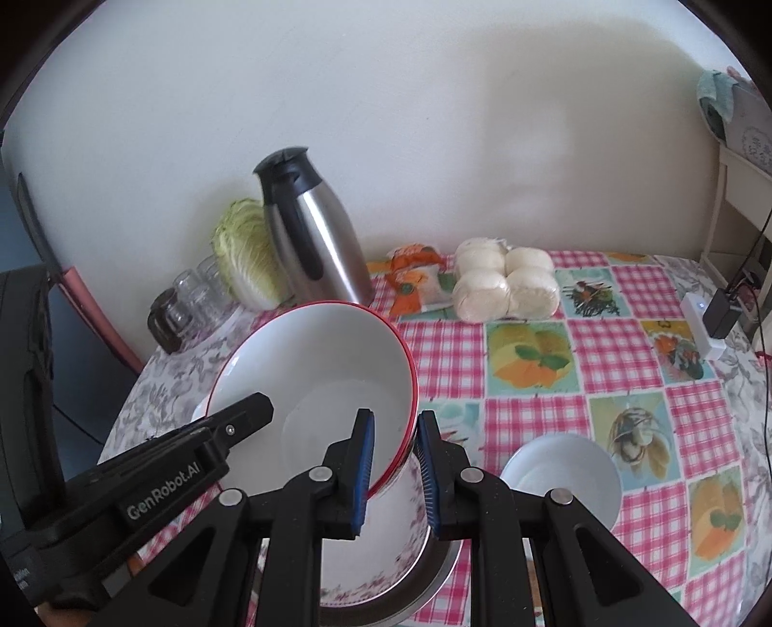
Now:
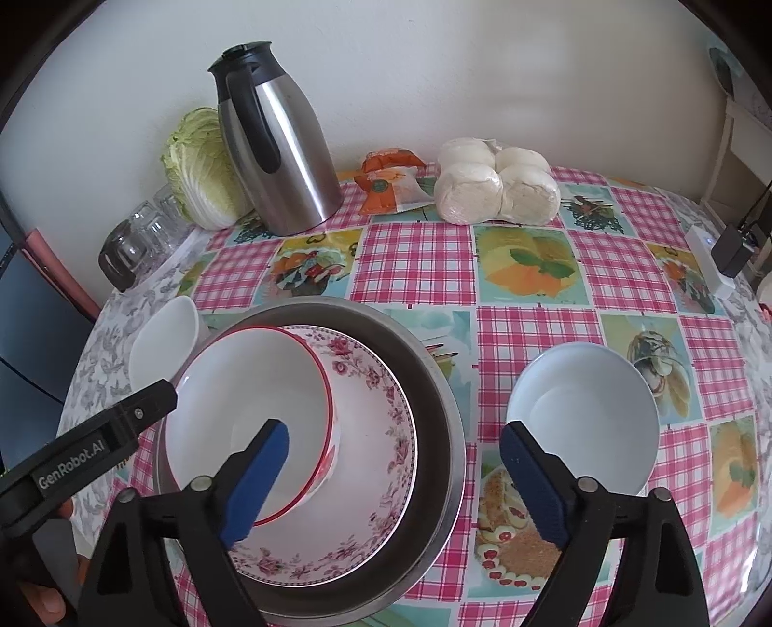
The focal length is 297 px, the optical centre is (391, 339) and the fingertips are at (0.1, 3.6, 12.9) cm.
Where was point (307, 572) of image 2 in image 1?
[347, 596]
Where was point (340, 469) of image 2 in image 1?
[372, 525]
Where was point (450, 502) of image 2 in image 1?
[453, 548]
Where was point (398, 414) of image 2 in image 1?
[419, 487]
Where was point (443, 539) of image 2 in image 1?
[446, 574]
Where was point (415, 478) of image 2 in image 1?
[429, 531]
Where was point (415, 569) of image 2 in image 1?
[426, 593]
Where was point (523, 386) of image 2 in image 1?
[513, 466]
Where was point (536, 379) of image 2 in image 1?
[524, 460]
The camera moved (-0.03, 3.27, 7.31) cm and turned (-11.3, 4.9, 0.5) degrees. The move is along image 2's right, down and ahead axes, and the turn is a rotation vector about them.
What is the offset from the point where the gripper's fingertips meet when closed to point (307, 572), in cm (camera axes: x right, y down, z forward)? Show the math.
Match in image 1: (347, 596)
Lens distortion: too large to triangulate
Depth ≈ 13.0 cm
Right of the camera ≈ -5.0 cm
Down from the camera ≈ 13.7 cm
From the fingertips = (right, down, depth) - fingertips = (-5.0, 13.7, 13.0) - (0.1, 3.6, 12.9) = (-5.1, 10.1, 0.1) cm
Would the fingertips close on that exact spot? no
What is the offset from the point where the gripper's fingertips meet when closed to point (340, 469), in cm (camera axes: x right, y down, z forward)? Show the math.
Match in image 1: (372, 525)
Lens distortion: too large to triangulate
Depth ≈ 18.6 cm
Right of the camera ≈ -3.5 cm
Down from the camera ≈ 8.8 cm
From the fingertips = (right, down, depth) - fingertips = (-3.5, 8.8, 18.6) - (0.1, 3.6, 12.9) = (-3.6, 5.2, 5.7) cm
Would the fingertips close on that exact spot? no
